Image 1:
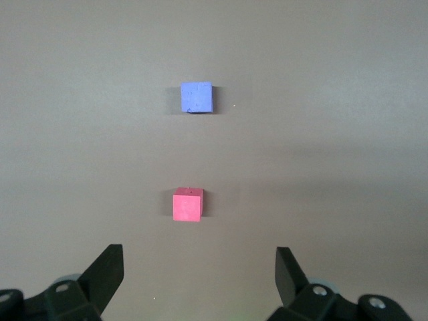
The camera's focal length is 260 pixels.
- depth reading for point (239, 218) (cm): 62.9
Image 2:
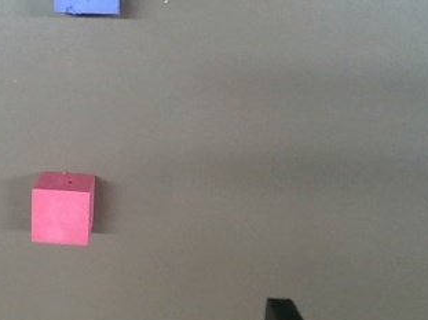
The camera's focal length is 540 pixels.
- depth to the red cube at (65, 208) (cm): 53.9
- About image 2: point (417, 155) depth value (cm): 64.0
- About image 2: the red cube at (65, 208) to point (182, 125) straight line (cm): 15.6
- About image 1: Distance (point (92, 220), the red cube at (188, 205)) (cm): 26.5
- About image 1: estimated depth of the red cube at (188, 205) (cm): 56.8
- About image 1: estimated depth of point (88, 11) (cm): 56.0
